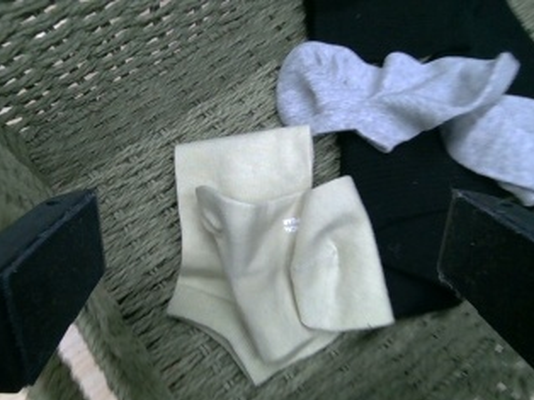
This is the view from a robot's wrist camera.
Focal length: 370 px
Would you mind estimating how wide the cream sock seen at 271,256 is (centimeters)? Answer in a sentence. The cream sock seen at 271,256 is roughly 10.6 centimeters across.
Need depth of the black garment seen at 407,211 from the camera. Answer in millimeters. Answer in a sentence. The camera sees the black garment seen at 407,211 at a depth of 210 millimeters.
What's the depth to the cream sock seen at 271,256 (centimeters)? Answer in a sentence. Relative to the camera, the cream sock seen at 271,256 sits at a depth of 19.0 centimeters.
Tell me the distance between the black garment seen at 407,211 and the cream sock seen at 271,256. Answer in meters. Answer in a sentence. The direct distance between the black garment seen at 407,211 and the cream sock seen at 271,256 works out to 0.084 meters.
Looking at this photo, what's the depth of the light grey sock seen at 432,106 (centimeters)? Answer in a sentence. Along the camera's viewing axis, the light grey sock seen at 432,106 is 19.7 centimeters out.
